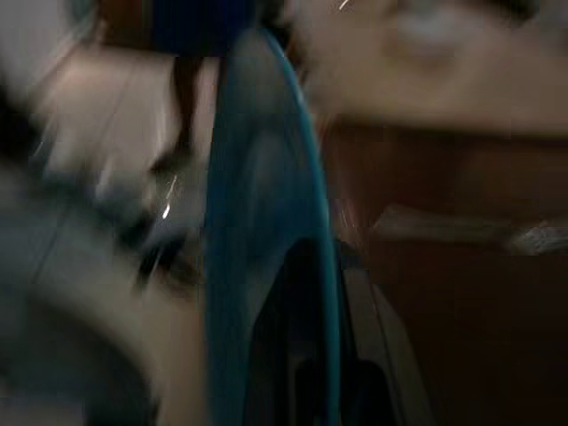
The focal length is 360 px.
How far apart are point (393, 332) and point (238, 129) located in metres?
0.12

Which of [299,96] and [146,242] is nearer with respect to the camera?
[299,96]

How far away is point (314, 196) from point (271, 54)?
0.06 m

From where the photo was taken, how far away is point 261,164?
0.463ft

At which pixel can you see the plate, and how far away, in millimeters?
[258, 223], 148 millimeters

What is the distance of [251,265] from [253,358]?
0.292 feet

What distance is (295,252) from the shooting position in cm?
8.3

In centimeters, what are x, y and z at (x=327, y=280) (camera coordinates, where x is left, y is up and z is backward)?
(-0.9, -1.5, -7.3)

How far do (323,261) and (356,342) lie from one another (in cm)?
1.7

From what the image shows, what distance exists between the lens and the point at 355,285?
2.94 inches

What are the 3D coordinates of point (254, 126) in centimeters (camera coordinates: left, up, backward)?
(1.2, 3.3, -14.6)

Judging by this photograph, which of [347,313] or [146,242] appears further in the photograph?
[146,242]

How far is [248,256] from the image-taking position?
16.2cm

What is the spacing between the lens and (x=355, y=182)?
32.5 cm

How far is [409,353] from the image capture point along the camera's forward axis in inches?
2.66

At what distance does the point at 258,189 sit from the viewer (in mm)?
146

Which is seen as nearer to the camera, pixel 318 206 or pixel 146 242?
pixel 318 206

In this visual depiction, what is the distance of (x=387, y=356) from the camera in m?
0.07
